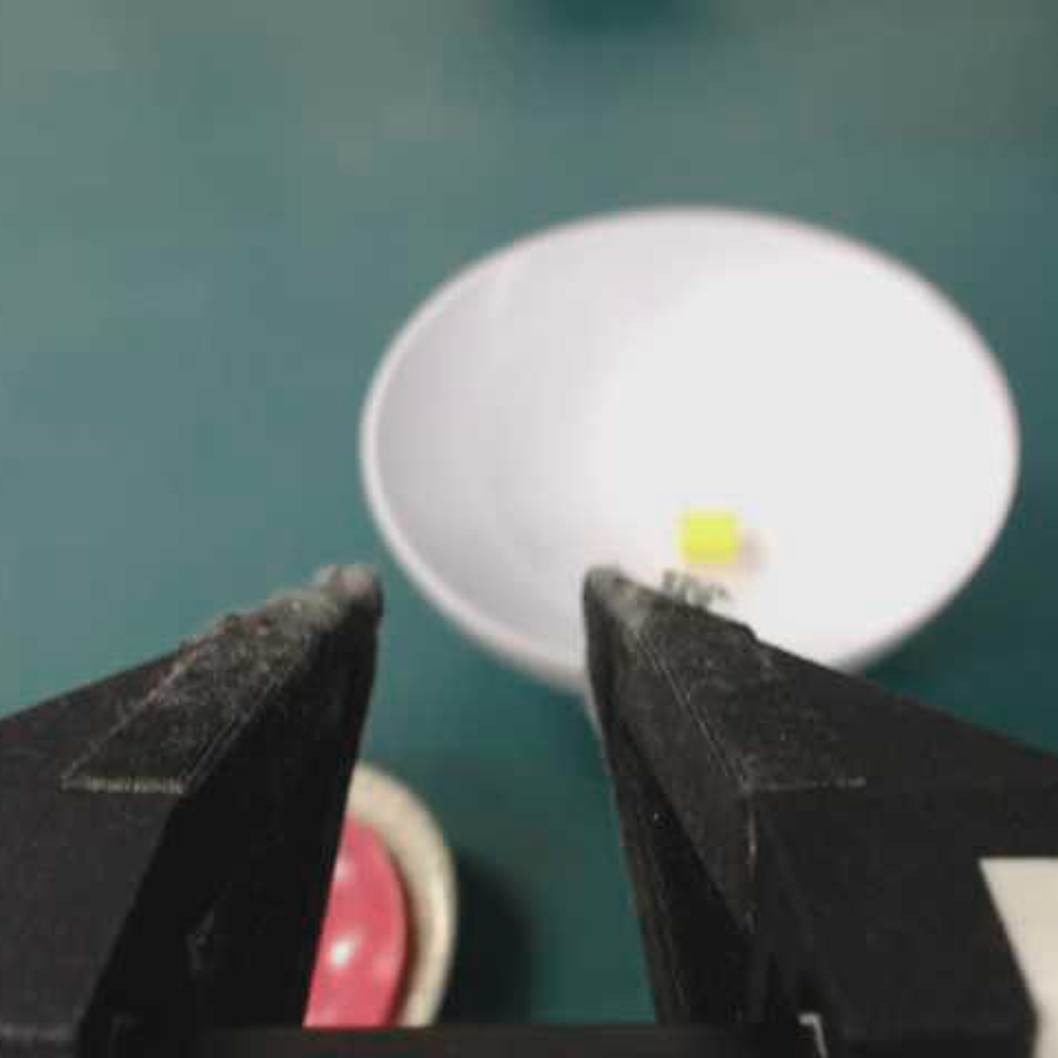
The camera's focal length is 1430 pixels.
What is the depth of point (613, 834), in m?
0.340
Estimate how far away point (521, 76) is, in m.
0.557
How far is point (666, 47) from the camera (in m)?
0.563
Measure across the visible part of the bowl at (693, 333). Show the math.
Actual span ≈ 15.1 cm
Edge pixels: (363, 475), (1015, 413)
Span in pixels = √((1015 − 363)² + (475 − 413)²) = 655 px
